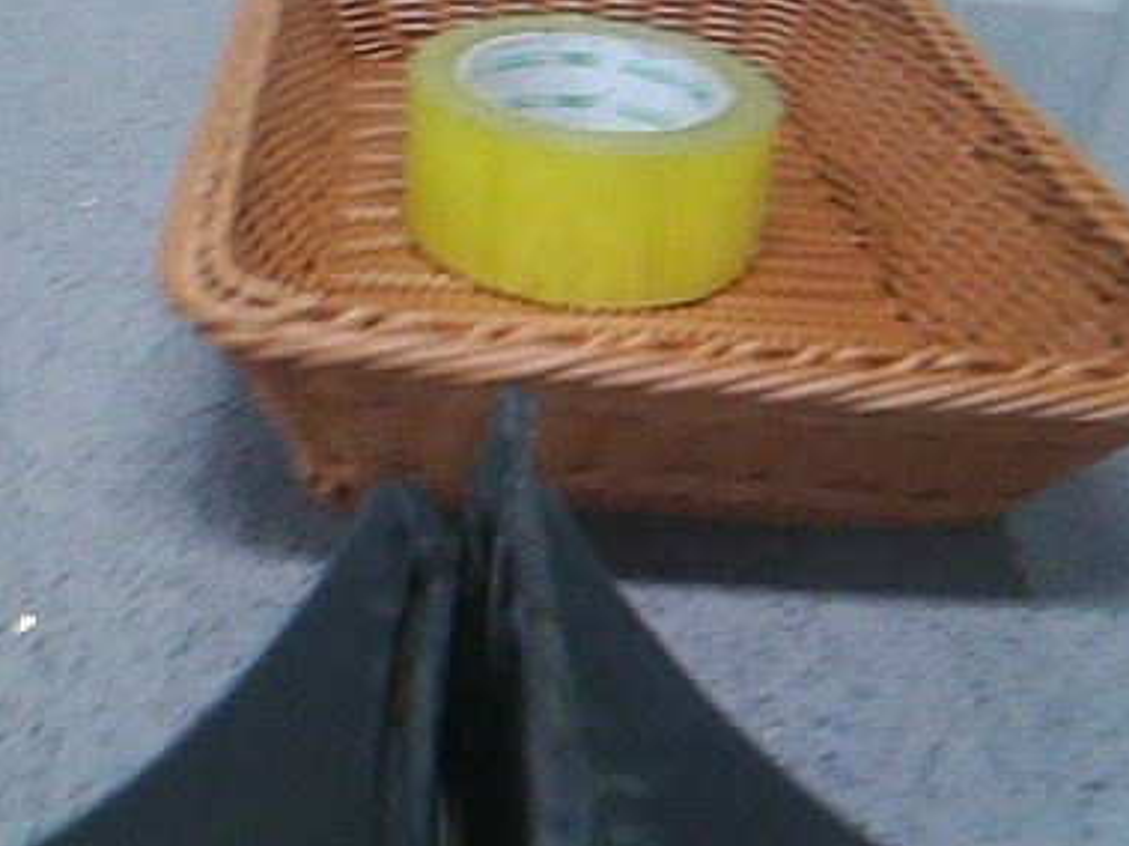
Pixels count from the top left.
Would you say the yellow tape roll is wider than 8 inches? no
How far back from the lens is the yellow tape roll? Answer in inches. 15.5 inches, roughly.
